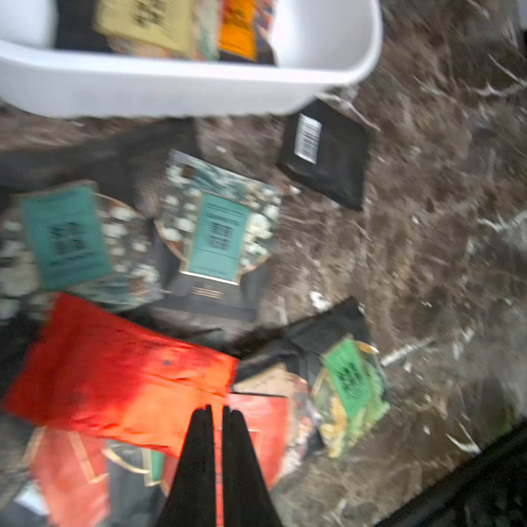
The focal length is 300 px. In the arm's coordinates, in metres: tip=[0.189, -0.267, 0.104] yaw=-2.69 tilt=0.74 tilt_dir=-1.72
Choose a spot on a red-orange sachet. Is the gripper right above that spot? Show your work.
Red-orange sachet: pixel (123, 369)
Going straight down, the gripper lands at: (168, 374)
Error right in the image ~ -0.023 m
Error up in the image ~ 0.006 m
Image right, in the arm's axes = (cos(yaw), sin(yaw)) = (cos(-2.69), sin(-2.69)) = (-0.900, -0.436)
Image up, in the arm's axes = (-sin(yaw), cos(yaw)) = (0.436, -0.900)
Move = error right * image right + error up * image up = -0.023 * (-0.900, -0.436) + 0.006 * (0.436, -0.900) = (0.023, 0.005) m
New position = tip + move = (0.189, -0.267) + (0.023, 0.005) = (0.212, -0.262) m
Length of the move = sqrt(0.023**2 + 0.005**2) = 0.024 m
Lined up (within 0.02 m)? 0.024 >= 0.02, so no
